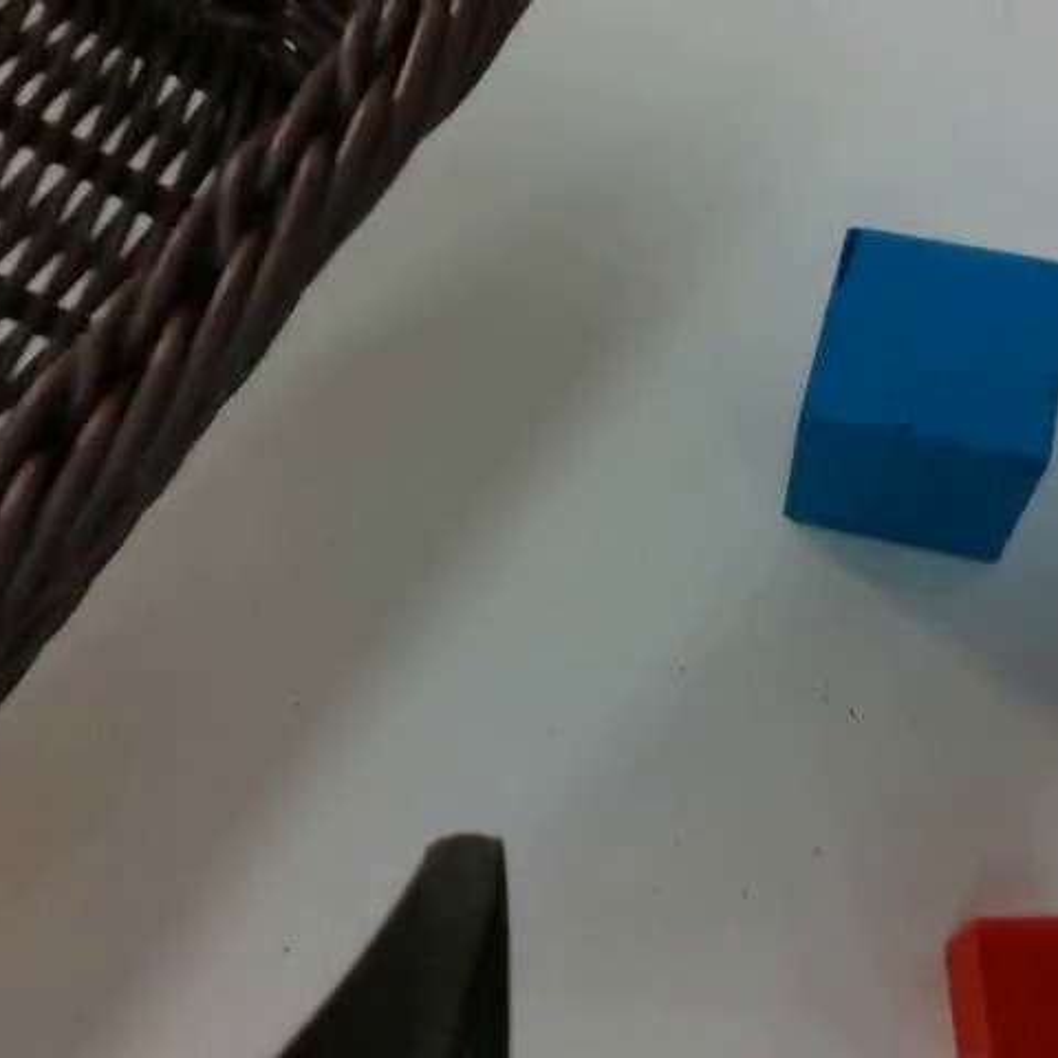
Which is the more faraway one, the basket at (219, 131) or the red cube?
The basket.
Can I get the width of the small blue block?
1.9 inches.
